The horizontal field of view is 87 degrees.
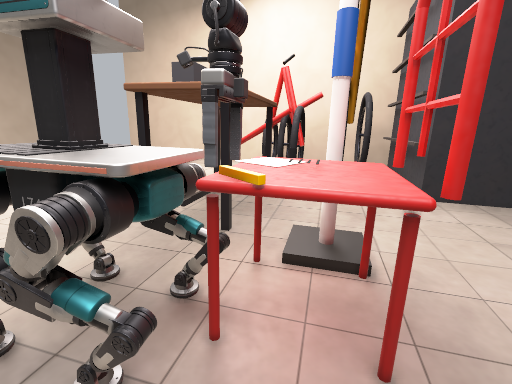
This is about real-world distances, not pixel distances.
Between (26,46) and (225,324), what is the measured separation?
870mm

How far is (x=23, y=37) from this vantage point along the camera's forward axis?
0.61 meters

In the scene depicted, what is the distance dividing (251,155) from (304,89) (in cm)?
124.5

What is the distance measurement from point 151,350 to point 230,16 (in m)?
0.80

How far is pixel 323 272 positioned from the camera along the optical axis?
1.10 meters

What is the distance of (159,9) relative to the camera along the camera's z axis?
13.529 ft

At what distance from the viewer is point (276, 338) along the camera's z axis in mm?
755

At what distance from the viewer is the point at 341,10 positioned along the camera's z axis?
102.5 cm

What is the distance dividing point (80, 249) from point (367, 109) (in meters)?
2.75

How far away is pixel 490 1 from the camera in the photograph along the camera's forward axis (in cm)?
43.8

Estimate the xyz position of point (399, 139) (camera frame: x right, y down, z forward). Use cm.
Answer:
(48.7, -17.8, 91.2)

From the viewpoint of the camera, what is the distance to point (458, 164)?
19.73 inches

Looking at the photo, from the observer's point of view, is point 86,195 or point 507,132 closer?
point 86,195

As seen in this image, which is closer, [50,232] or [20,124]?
[50,232]

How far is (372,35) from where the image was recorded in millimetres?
3479

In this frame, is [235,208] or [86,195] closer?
[86,195]

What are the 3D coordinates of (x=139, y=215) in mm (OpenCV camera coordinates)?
(-265, 54, 612)

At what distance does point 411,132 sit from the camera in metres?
2.66

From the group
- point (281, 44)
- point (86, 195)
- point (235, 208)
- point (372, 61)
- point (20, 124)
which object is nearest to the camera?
point (86, 195)

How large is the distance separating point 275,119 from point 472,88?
8.470ft

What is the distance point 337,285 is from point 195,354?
1.864 ft

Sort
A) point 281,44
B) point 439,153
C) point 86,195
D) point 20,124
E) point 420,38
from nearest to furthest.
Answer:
point 86,195, point 420,38, point 439,153, point 281,44, point 20,124

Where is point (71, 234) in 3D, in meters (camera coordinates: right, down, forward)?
(-0.307, 0.071, 0.447)
